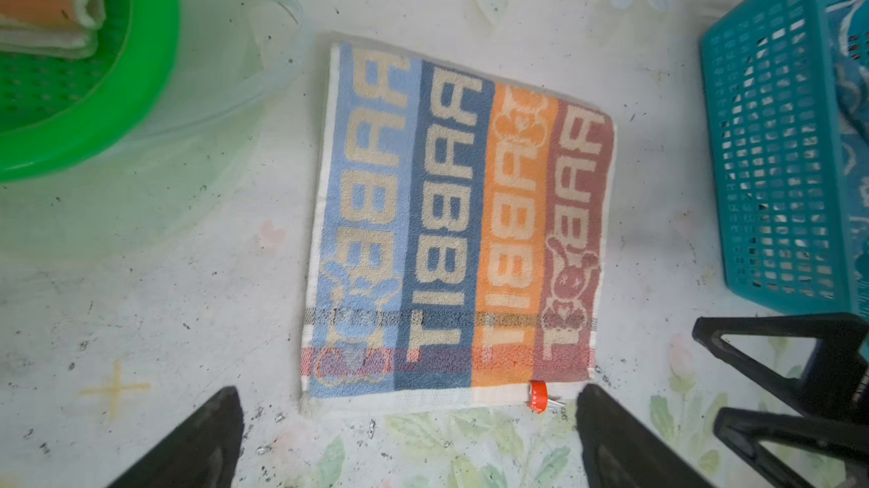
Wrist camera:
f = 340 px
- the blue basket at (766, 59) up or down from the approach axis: up
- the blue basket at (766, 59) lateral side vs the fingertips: right
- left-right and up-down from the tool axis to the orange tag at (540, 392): right by 0.11 m, then down by 0.16 m
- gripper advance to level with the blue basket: 0.28 m
